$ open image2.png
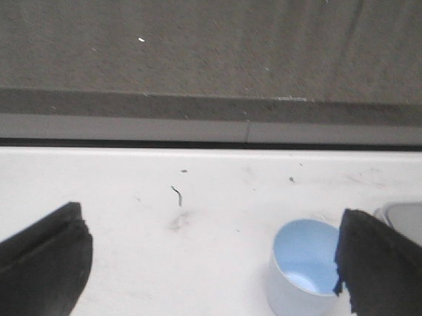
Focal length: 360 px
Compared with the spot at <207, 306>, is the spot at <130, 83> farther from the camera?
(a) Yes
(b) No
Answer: a
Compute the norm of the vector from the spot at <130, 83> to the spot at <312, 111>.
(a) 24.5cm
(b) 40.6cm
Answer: a
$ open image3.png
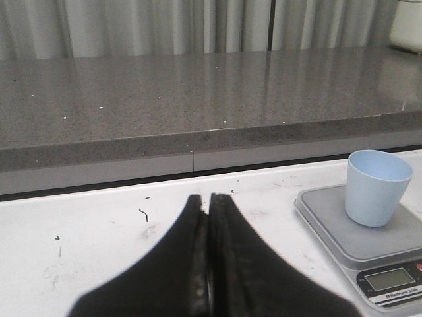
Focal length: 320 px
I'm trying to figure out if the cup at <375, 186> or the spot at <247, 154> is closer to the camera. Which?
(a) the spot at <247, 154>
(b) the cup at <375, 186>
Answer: b
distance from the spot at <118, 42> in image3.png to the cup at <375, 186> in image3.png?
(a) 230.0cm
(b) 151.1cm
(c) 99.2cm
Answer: c
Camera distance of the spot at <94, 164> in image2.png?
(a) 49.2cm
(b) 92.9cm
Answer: a
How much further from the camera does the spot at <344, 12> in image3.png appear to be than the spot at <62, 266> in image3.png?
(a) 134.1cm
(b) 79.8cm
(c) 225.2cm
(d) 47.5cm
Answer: b
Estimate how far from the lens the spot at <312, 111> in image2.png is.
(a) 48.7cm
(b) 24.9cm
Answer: a
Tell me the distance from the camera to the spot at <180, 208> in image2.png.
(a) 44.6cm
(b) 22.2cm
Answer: a
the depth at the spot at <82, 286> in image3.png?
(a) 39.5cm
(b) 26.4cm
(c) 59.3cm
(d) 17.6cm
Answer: a
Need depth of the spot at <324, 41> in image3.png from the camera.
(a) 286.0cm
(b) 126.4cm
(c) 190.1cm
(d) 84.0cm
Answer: b
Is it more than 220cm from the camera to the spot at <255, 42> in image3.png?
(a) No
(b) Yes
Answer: a
